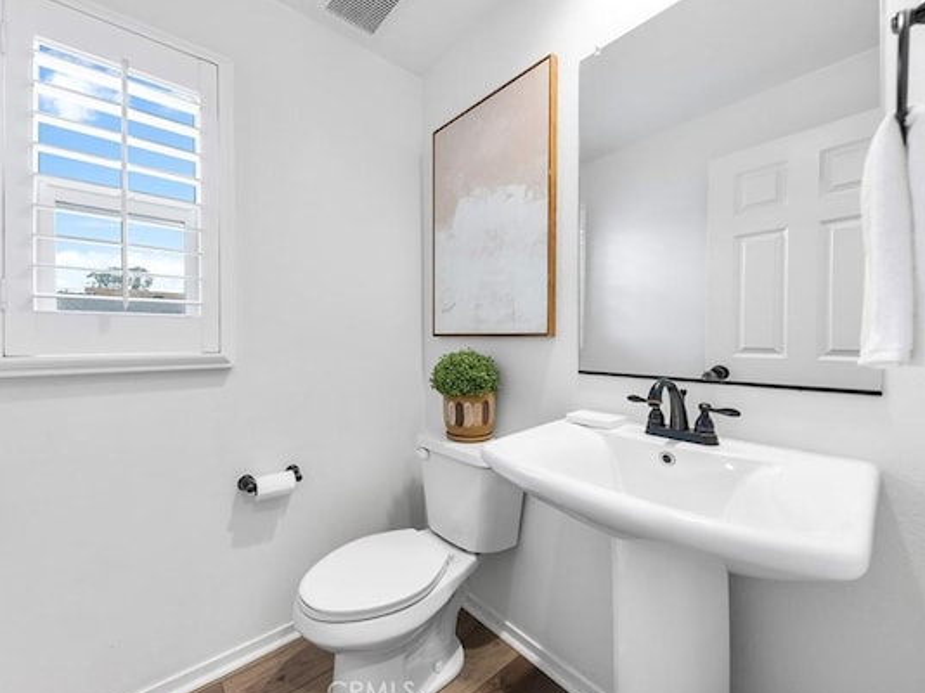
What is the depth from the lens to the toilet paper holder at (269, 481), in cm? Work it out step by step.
Edge pixels: (237, 489), (302, 475)
Real size across the view: about 21.9 cm
Size in pixels = sqrt((302 - 237)^2 + (489 - 475)^2) = 66 px
Focal length: about 410 px
Distance = focal length * real size / size in pixels = 410 * 21.9 / 66 = 136.0 cm
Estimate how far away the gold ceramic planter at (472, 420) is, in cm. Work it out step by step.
Edge pixels: (443, 416), (496, 416)
Real size across the view: about 18.7 cm
Size in pixels = 496 - 443 = 53 px
Distance = focal length * real size / size in pixels = 410 * 18.7 / 53 = 144.7 cm
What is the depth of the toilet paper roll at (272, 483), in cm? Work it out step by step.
Edge pixels: (248, 493), (298, 483)
Real size across the view: about 16.9 cm
Size in pixels = sqrt((298 - 248)^2 + (493 - 483)^2) = 51 px
Distance = focal length * real size / size in pixels = 410 * 16.9 / 51 = 135.9 cm
